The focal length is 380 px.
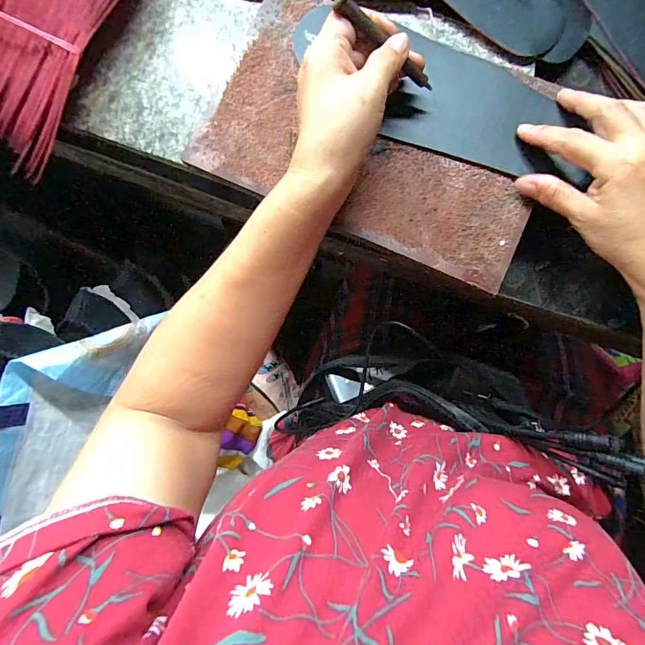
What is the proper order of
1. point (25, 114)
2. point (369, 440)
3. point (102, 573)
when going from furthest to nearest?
point (25, 114) > point (369, 440) > point (102, 573)

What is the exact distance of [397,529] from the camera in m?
0.216

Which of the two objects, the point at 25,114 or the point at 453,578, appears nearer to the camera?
the point at 453,578

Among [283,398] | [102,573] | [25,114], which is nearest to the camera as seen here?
[102,573]

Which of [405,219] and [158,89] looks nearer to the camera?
[405,219]

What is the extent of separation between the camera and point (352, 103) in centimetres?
22.8

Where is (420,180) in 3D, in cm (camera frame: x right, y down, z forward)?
(8.1, -11.6, 29.4)

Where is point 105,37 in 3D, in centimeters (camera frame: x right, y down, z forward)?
(-20.0, -26.9, 35.6)

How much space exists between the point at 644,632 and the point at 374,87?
320 mm

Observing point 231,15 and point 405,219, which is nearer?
point 405,219

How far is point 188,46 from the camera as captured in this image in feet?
1.136

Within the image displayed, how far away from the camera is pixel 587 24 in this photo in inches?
11.79

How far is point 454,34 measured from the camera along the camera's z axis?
0.315 metres

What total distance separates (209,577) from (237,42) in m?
0.402

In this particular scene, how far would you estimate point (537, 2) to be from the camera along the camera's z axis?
0.982 ft

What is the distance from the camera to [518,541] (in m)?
0.217

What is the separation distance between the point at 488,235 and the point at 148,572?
0.963ft

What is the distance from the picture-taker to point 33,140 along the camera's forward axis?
329 millimetres

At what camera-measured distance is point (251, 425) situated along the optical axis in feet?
1.736

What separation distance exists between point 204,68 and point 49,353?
0.330 meters

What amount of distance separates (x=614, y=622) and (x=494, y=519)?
64 mm

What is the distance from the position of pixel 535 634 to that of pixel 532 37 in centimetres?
42.0

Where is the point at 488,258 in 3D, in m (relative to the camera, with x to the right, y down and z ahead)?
(0.132, -0.052, 0.286)
